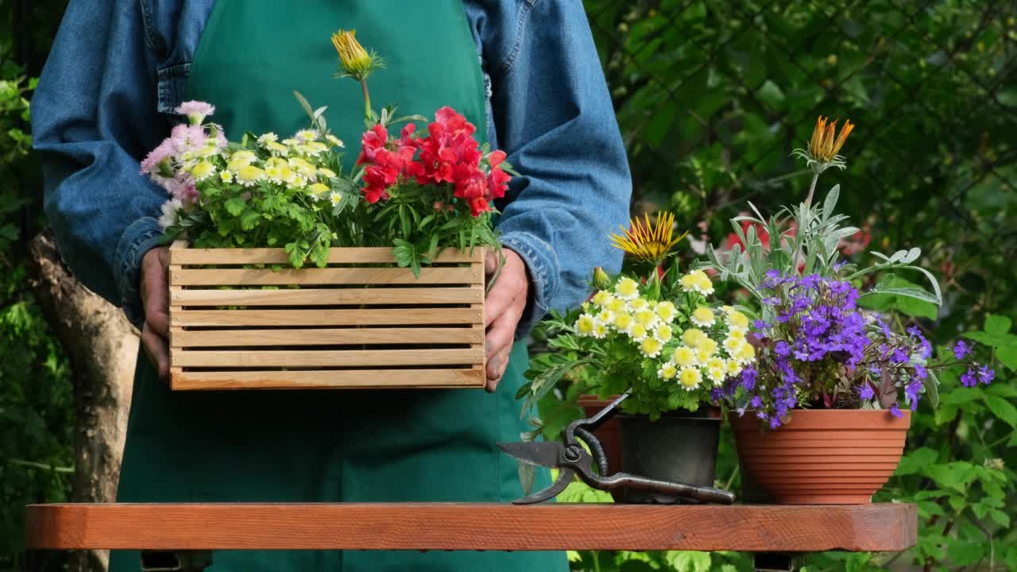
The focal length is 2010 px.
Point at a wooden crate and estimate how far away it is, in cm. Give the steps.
Pixel: (324, 319)
Edge pixels: (172, 317), (483, 322)
Size in pixels = √((483 - 172)² + (322 - 317)²) = 311 px
True size ≈ 29.0 cm
Depth = focal length × true size / size in pixels = 2010 × 29.0 / 311 = 187.4 cm
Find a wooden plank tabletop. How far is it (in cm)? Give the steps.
Pixel: (471, 527)
Edge pixels: (32, 527), (916, 527)
Size in pixels = 916 - 32 = 884 px
True size ≈ 76.9 cm
Depth = focal length × true size / size in pixels = 2010 × 76.9 / 884 = 174.9 cm
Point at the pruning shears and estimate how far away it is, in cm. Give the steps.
Pixel: (585, 462)
Edge pixels: (497, 444), (733, 495)
Size in pixels = √((733 - 497)² + (495 - 444)²) = 241 px
True size ≈ 22.1 cm
Depth = focal length × true size / size in pixels = 2010 × 22.1 / 241 = 184.3 cm
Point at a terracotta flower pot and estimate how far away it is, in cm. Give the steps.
Pixel: (821, 454)
Edge pixels: (738, 460), (903, 450)
Size in pixels = √((903 - 738)² + (460 - 450)²) = 165 px
True size ≈ 15.1 cm
Depth = focal length × true size / size in pixels = 2010 × 15.1 / 165 = 183.9 cm
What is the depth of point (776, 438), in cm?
184.7
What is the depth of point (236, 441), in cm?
203.9
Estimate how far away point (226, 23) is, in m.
2.08
